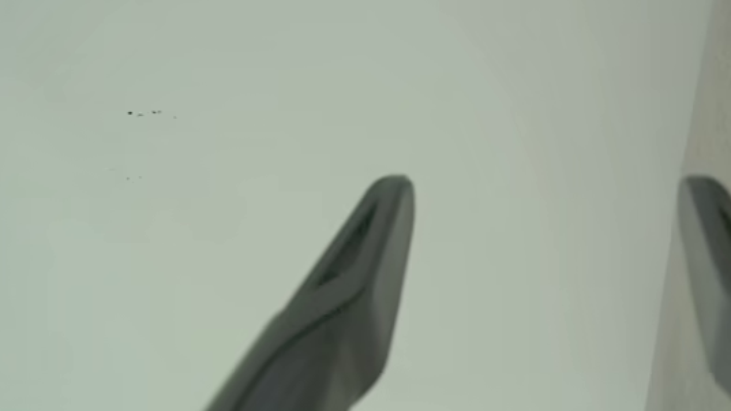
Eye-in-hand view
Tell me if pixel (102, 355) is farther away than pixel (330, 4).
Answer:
Yes
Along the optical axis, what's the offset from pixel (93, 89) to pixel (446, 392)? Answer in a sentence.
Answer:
The distance from the camera to pixel (446, 392) exceeds that to pixel (93, 89) by 0.198 meters.
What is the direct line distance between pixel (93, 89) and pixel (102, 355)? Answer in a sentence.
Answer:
From pixel (93, 89) to pixel (102, 355) it is 0.392 meters.
